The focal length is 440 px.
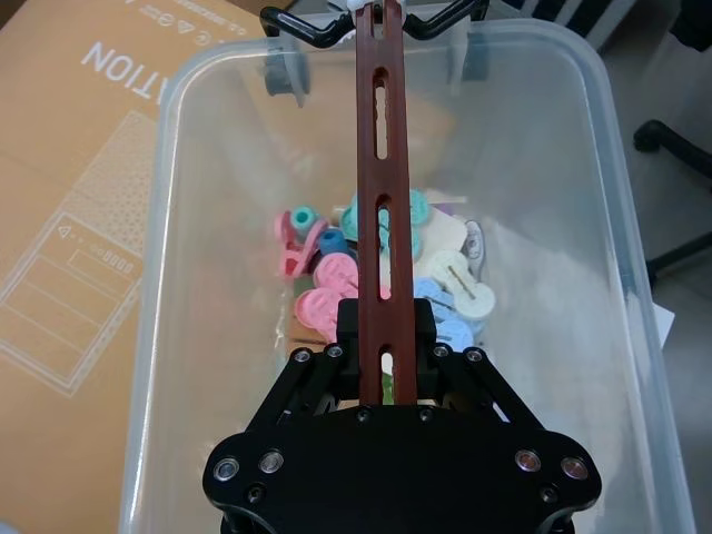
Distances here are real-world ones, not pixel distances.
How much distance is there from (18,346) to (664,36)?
5.312ft

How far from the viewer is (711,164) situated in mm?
1058

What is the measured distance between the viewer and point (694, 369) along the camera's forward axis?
3.409 ft

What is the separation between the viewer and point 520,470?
10.7 centimetres

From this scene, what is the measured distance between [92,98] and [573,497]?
0.655 meters

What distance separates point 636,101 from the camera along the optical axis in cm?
119.7

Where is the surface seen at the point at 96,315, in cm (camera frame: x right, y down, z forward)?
(-29.6, 5.5, 49.8)

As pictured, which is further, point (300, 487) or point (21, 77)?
point (21, 77)

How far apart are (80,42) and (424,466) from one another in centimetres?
69.3

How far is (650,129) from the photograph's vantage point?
3.541 ft

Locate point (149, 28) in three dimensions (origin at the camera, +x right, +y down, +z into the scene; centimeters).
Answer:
(-27.4, -32.1, 58.0)

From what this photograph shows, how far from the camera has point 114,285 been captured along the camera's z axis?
506 mm

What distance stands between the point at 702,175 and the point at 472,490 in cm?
139.0

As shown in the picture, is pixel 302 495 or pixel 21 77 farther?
pixel 21 77

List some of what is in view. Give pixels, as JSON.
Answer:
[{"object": "reddish-brown slotted handle bar", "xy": [384, 168]}]

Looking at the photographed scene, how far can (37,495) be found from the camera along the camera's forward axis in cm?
45.8

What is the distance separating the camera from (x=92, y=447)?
46.7 centimetres

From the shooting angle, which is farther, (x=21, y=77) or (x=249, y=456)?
(x=21, y=77)
